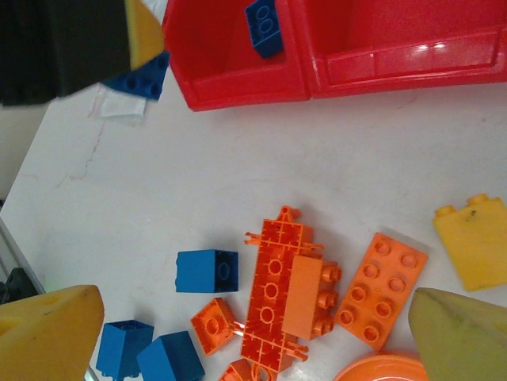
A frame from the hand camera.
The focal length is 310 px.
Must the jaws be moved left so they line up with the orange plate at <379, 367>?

No

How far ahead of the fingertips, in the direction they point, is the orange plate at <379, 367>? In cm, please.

Roughly 4.2 cm

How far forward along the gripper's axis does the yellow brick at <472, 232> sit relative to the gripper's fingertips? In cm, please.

Roughly 5.8 cm

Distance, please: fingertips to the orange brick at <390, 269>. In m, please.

Roughly 0.125 m

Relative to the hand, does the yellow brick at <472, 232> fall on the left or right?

Right

